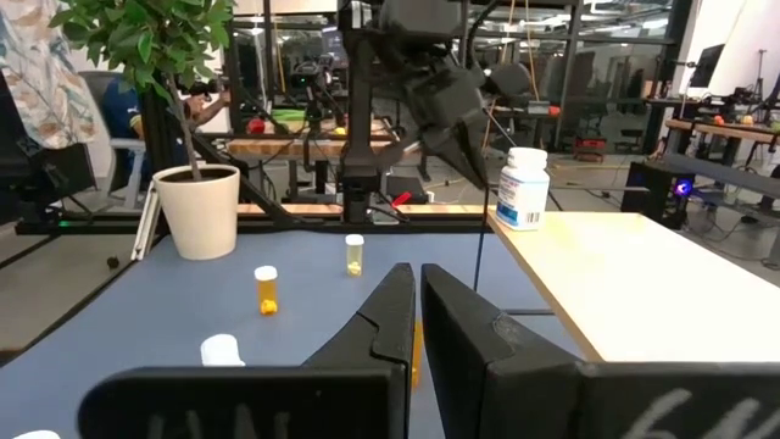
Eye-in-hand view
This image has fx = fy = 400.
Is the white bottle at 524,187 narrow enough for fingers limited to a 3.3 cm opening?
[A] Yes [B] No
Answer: B
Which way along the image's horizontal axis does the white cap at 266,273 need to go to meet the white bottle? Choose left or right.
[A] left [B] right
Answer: B
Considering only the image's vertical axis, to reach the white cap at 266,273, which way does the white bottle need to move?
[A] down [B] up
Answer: A
